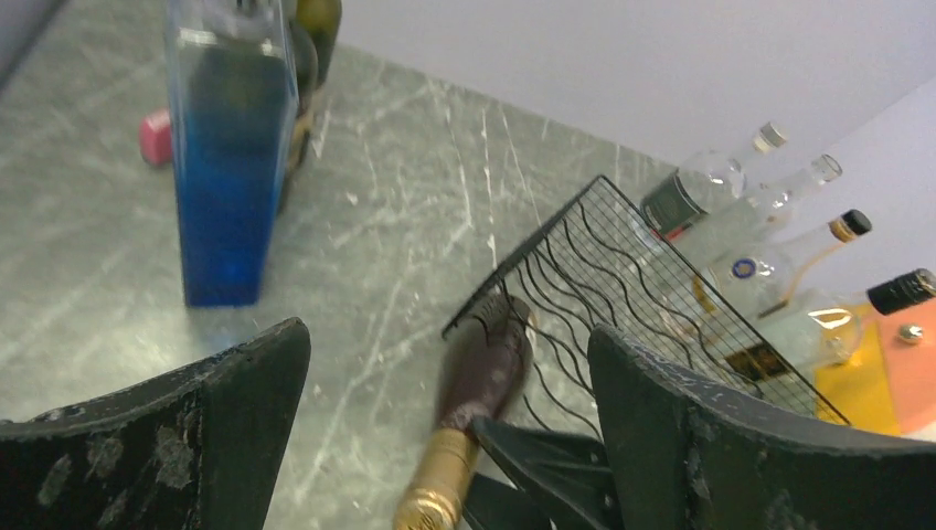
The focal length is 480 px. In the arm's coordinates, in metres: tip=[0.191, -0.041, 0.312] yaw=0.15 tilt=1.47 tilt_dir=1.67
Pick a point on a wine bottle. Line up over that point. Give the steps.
Wine bottle: at (489, 358)
Going straight down, the gripper lands at: (287, 474)
Gap right in the image ≈ 0.104 m
Gap up in the image ≈ 0.066 m
Image right, in the arm's axes = (cos(yaw), sin(yaw)) = (cos(0.15), sin(0.15)) = (0.989, 0.149)
Image up, in the arm's axes = (-sin(yaw), cos(yaw)) = (-0.149, 0.989)
Move = gap right × image right + gap up × image up = 0.104 × (0.989, 0.149) + 0.066 × (-0.149, 0.989) = (0.093, 0.081) m
Target = tip + move = (0.191, -0.041) + (0.093, 0.081) = (0.284, 0.040) m
Distance to move = √(0.093² + 0.081²) = 0.123 m
Lined up to begin with (within 0.02 m)? 0.123 ≥ 0.02, so no
